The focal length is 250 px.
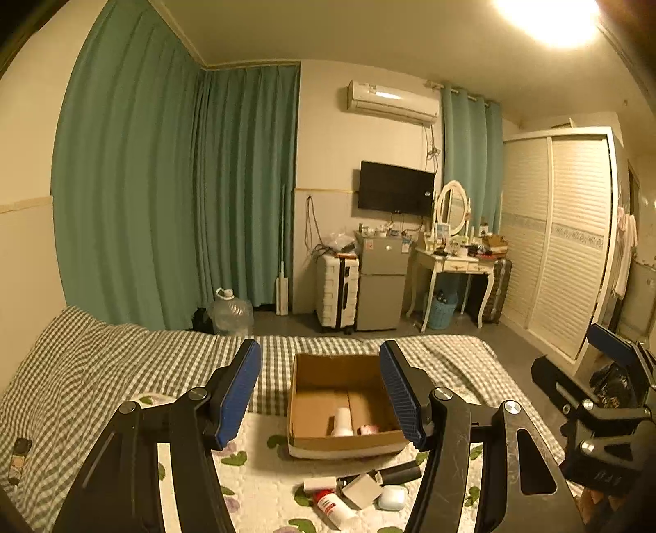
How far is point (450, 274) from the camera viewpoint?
2.206 metres

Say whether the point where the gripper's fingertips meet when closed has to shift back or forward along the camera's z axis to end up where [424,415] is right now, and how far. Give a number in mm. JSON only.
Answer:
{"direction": "back", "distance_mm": 64}

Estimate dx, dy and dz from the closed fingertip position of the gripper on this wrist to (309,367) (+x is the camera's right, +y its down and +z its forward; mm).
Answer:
(-17, 139, 349)

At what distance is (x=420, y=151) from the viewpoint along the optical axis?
200.6 cm

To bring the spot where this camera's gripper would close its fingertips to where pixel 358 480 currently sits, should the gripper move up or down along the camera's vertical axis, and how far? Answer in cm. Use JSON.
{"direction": "down", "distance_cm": 27.4}

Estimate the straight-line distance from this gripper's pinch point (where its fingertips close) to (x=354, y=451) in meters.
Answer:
0.316

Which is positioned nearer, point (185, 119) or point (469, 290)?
point (185, 119)

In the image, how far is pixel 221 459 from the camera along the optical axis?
33.0 centimetres

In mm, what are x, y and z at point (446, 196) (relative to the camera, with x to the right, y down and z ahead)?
(1204, -790, 2059)

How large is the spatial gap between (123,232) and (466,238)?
2691mm

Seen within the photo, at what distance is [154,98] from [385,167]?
1.871 metres

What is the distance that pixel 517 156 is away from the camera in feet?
5.777

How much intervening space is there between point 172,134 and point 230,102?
73.5cm

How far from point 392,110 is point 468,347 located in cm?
205.8

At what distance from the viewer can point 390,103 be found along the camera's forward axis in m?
1.720

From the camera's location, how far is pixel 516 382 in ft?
4.215

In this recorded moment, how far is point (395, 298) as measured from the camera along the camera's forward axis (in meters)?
2.024

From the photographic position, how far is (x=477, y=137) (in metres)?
1.907

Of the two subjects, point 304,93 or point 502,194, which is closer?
point 304,93

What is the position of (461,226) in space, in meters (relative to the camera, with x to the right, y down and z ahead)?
(1.390, -0.518, 2.127)

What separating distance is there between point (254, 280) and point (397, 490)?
7.018 feet

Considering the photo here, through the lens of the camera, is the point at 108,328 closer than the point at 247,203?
Yes

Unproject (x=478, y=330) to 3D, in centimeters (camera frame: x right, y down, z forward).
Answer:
(152.3, 47.4, 201.9)

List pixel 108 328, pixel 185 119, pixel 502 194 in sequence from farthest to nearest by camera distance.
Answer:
pixel 502 194
pixel 185 119
pixel 108 328

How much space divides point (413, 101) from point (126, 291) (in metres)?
2.600

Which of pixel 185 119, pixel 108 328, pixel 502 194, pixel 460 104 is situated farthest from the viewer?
pixel 502 194

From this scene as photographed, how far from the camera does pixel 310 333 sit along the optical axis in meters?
2.050
